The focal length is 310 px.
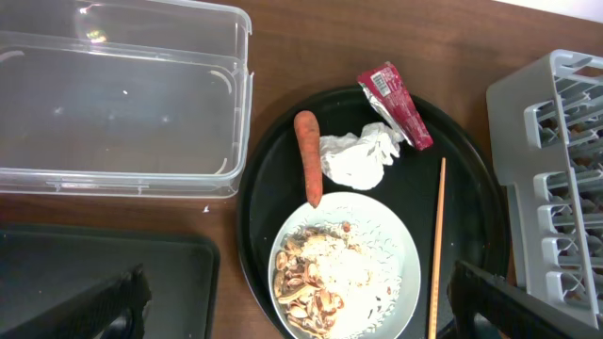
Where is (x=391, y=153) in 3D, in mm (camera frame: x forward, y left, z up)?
(410, -119, 23)

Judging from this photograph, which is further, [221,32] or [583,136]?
[583,136]

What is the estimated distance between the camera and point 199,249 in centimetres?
35.1

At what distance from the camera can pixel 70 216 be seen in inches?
13.22

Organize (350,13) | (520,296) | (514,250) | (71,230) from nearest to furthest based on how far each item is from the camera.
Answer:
(520,296) < (71,230) < (514,250) < (350,13)

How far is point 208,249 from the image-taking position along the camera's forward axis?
352mm

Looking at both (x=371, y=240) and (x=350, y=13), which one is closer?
(x=371, y=240)

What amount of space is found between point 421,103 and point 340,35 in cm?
16.0

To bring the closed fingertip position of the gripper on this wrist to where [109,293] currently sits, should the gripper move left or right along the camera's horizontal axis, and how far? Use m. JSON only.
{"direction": "left", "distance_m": 0.047}

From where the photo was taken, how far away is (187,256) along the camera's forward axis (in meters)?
0.35

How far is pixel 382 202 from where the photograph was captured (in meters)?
0.41

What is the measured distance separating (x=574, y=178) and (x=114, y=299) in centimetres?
46.2

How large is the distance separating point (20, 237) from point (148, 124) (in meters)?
0.18

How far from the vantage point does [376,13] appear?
19.31 inches

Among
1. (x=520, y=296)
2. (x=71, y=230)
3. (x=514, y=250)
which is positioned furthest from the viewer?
(x=514, y=250)

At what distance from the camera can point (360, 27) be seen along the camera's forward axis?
478 millimetres

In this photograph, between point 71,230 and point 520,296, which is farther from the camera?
point 71,230

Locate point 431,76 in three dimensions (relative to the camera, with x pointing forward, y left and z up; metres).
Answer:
(0.481, -0.203, 0.148)

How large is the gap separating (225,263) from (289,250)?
7.6 centimetres

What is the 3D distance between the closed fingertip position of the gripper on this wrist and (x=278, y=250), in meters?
0.27

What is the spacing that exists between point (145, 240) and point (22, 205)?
13.5 cm

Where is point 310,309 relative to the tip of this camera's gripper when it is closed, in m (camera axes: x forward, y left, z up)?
(0.248, -0.010, -0.123)

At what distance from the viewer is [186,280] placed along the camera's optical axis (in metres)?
0.34

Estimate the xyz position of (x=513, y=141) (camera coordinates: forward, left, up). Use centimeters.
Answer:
(43.4, -30.2, 4.1)

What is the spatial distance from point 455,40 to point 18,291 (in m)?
0.67

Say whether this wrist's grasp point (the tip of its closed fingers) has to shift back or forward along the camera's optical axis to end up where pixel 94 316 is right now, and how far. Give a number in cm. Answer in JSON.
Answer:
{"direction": "back", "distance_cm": 2.5}

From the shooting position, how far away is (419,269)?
0.37m
